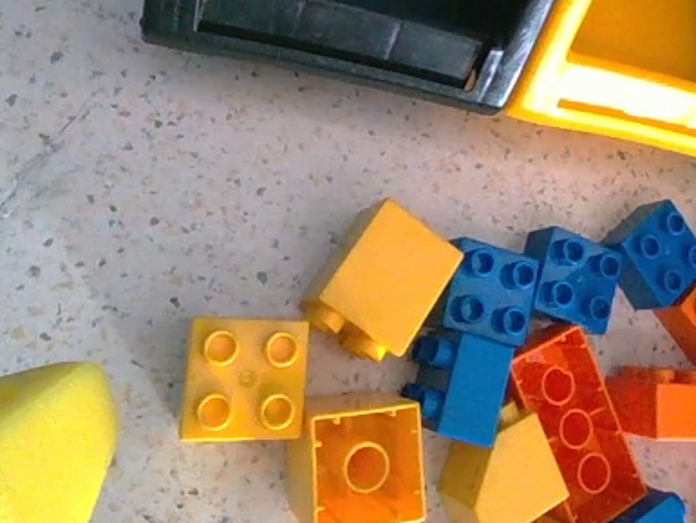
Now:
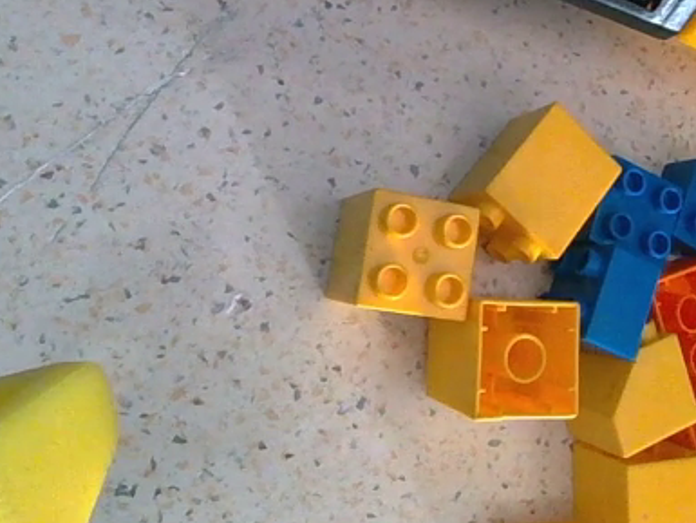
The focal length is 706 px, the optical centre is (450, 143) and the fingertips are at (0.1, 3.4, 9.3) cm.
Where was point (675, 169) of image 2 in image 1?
[536, 237]
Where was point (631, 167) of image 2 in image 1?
[480, 247]
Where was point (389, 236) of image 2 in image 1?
[209, 365]
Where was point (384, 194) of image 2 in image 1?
[202, 323]
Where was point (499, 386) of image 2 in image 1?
[340, 500]
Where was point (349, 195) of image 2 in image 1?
[192, 315]
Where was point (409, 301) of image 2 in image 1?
[235, 428]
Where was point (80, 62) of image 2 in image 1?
out of view
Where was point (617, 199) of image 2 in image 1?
[466, 283]
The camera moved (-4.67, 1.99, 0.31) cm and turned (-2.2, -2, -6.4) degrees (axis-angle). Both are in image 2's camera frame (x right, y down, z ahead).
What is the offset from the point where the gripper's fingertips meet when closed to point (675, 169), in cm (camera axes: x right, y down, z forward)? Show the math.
In image 1: (536, 237)
Lens distortion: small
Without the rotation = (536, 237) rotated by (2.2, 2, 6.4) degrees = (551, 220)
Disparity in x = 551 - 675 = -124 px
Pixels from centre = 551 - 450 = 101 px
Depth = (focal length * move right - pixels from centre * move ahead) / disparity = (706 * (-4.67) - 101 * 0.31) / (-124) = (-3297.02 - 31.31) / (-124) = -3328.33 / (-124) = 26.8 cm
Right of the camera = (x - centre x) * depth / focal length = (675 - 450) * 26.8 / 706 = 8.5 cm
Down from the camera = (y - centre y) * depth / focal length = (169 - 143) * 26.8 / 706 = 1.0 cm
Offset = (right, down, depth) - fingertips = (8.5, 1.0, 26.8) - (0.1, 3.4, 9.3) = (8.4, -2.4, 17.5) cm
Between the fingers? no
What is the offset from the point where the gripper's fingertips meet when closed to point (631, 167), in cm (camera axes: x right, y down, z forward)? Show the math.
In image 1: (480, 247)
Lens distortion: small
Without the rotation = (480, 247) rotated by (2.2, 2, 6.4) degrees = (494, 224)
Disparity in x = 494 - 631 = -137 px
Pixels from centre = 494 - 450 = 44 px
Depth = (focal length * move right - pixels from centre * move ahead) / disparity = (706 * (-4.67) - 44 * 0.31) / (-137) = (-3297.02 - 13.64) / (-137) = -3310.66 / (-137) = 24.2 cm
Right of the camera = (x - centre x) * depth / focal length = (631 - 450) * 24.2 / 706 = 6.2 cm
Down from the camera = (y - centre y) * depth / focal length = (167 - 143) * 24.2 / 706 = 0.8 cm
Offset = (right, down, depth) - fingertips = (6.2, 0.8, 24.2) - (0.1, 3.4, 9.3) = (6.1, -2.6, 14.9) cm
Between the fingers? no
